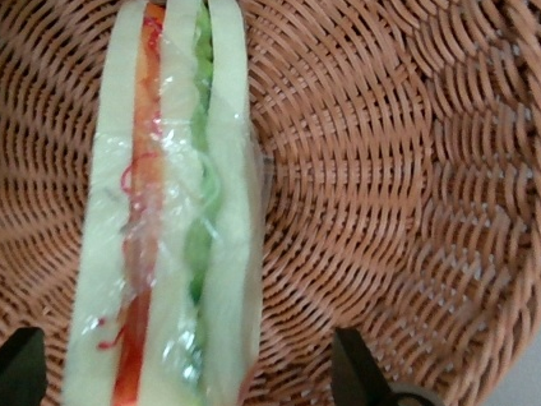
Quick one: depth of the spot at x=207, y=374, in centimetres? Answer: Maybe 15.2 centimetres.
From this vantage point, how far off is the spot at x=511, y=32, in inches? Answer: The spot at x=511, y=32 sits about 6.6 inches away.
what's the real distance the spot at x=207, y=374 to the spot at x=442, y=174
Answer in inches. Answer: roughly 5.0 inches
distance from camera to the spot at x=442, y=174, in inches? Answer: 8.4 inches from the camera.
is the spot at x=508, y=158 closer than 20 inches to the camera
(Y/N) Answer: Y
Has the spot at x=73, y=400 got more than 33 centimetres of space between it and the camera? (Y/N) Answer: N
